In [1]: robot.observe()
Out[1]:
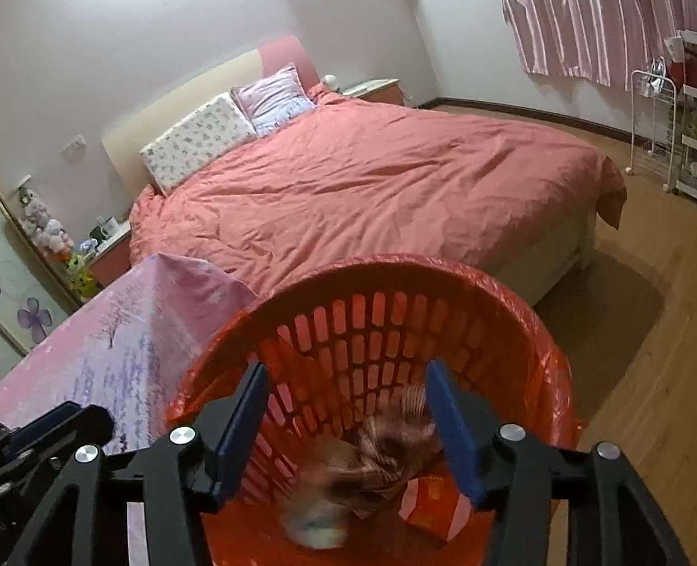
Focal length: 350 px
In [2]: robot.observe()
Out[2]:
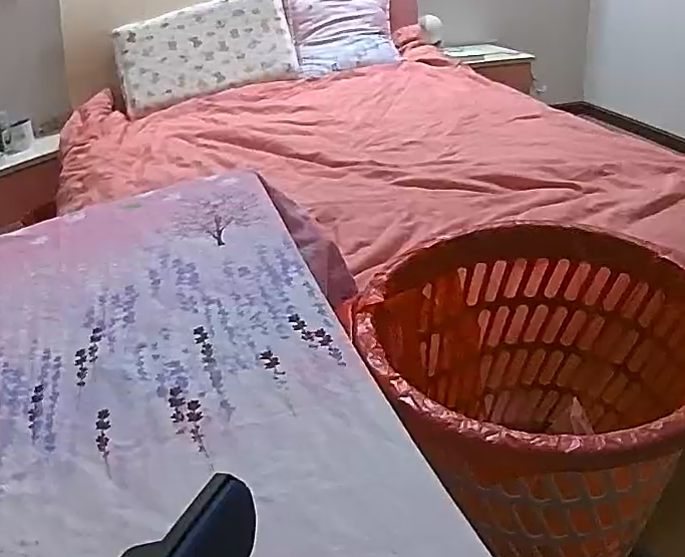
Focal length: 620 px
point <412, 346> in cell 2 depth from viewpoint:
19.6 inches
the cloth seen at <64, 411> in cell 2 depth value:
14.3 inches
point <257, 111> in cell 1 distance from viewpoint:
74.4 inches
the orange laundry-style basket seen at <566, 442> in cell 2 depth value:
12.0 inches
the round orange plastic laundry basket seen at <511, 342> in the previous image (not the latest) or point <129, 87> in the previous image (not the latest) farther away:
point <129, 87> in the previous image (not the latest)
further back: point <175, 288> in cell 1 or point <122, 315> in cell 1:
point <175, 288> in cell 1
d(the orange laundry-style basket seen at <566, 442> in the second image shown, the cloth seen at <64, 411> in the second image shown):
12.0 inches
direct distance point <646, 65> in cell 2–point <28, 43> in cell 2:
110.1 inches
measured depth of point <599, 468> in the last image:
11.8 inches
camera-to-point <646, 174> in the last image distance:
47.3 inches
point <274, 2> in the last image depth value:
86.8 inches
